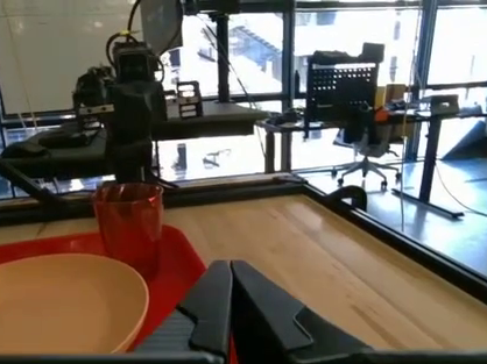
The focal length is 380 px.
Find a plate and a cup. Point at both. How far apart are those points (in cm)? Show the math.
Plate: pixel (56, 304), depth: about 44.3 cm
Cup: pixel (128, 207), depth: about 46.4 cm
Difference across the image: about 14.0 cm
Depth difference = 46.4 - 44.3 = 2.1 cm
Straight-line distance = sqrt(difference across the image^2 + depth difference^2) = sqrt(14.0^2 + 2.1^2) = 14.2 cm
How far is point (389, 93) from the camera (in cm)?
278.2
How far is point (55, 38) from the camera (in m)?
2.973
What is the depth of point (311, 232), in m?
0.625
